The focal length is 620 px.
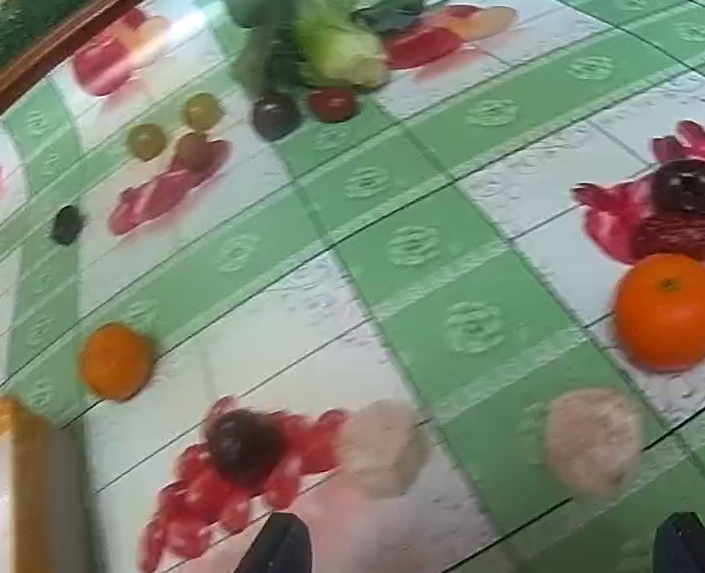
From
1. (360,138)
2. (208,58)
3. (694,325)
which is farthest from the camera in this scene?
(208,58)

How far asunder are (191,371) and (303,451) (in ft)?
0.232

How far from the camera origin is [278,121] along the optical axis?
330 mm

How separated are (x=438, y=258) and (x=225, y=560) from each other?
0.437 feet

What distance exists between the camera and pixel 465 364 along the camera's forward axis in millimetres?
197

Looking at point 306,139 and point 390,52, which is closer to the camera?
point 306,139

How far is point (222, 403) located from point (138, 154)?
22.7 cm

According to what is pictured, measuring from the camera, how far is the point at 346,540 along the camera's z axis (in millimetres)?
175

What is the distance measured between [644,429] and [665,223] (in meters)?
0.072

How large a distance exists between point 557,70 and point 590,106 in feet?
0.122

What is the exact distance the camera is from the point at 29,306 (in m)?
0.344

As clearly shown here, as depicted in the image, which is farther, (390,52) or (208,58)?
(208,58)

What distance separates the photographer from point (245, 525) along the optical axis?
0.628 ft

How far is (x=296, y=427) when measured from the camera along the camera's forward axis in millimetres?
208

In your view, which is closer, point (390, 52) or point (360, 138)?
point (360, 138)

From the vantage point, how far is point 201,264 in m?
0.289

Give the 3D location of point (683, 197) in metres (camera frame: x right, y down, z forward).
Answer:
(0.111, -0.033, 0.186)

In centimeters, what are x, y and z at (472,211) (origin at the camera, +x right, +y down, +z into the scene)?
(4.7, -3.0, 24.2)

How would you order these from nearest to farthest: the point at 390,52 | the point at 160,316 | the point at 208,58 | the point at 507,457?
the point at 507,457, the point at 160,316, the point at 390,52, the point at 208,58

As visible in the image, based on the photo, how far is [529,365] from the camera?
7.40 inches

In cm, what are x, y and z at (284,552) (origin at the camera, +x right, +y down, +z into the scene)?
(-1.4, 4.6, 10.2)

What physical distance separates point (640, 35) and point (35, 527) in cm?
35.6

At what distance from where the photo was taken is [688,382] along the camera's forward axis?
162 mm
